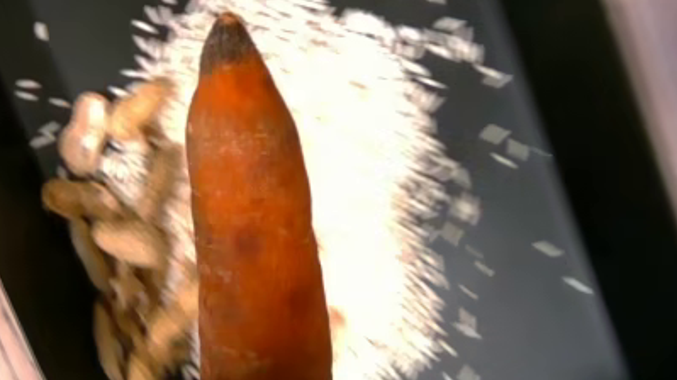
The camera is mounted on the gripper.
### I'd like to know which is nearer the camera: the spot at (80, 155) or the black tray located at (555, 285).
the spot at (80, 155)

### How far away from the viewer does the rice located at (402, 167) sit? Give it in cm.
20 centimeters

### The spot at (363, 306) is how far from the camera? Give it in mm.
194 millimeters

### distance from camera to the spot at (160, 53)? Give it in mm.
184 millimeters

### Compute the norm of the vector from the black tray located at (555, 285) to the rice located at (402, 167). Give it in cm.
7 centimeters

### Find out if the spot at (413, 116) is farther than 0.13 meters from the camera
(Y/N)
Y

